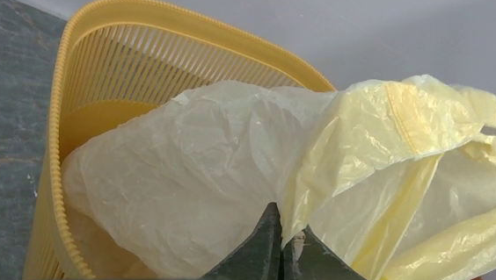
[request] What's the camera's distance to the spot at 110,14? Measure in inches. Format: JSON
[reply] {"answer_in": 10.6}
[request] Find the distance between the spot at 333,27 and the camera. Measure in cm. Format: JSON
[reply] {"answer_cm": 72.1}
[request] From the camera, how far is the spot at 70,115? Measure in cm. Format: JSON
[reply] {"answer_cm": 30.3}
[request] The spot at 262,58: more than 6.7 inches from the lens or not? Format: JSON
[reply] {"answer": true}
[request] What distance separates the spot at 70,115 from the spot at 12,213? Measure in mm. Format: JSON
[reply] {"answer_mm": 209}
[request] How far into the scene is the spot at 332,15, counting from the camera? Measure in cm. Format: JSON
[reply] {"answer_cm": 70.5}
